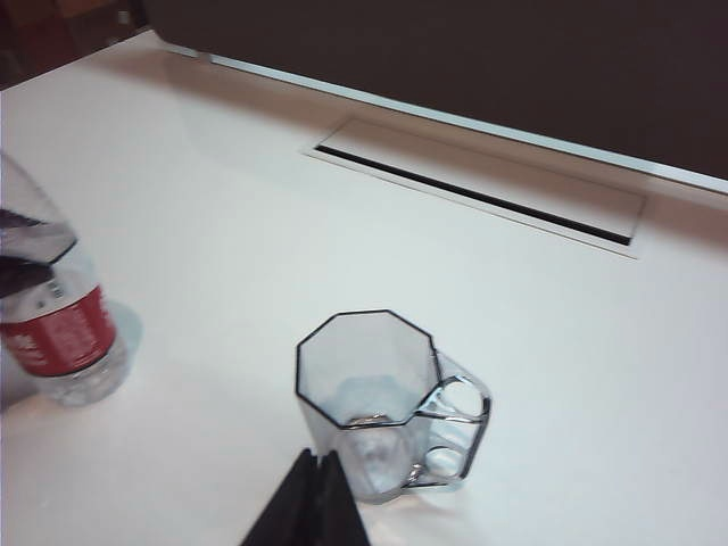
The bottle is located 30cm from the end effector's fingertips.
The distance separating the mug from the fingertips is 28cm.
